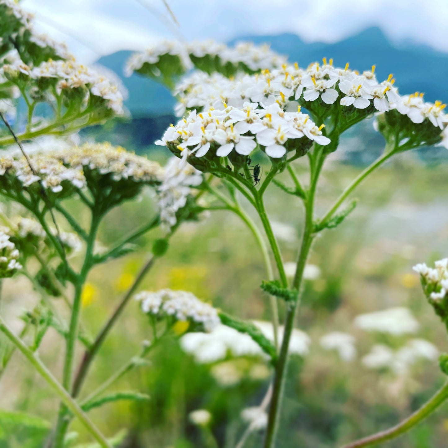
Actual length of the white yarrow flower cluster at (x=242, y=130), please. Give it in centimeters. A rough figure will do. About 3 centimeters
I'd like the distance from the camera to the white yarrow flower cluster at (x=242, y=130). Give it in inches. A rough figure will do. About 5 inches
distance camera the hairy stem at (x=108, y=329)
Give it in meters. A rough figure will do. About 0.18 meters
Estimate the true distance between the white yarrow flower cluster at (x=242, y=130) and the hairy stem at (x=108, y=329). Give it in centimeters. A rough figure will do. About 7 centimeters
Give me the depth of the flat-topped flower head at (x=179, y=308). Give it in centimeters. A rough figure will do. About 18 centimeters
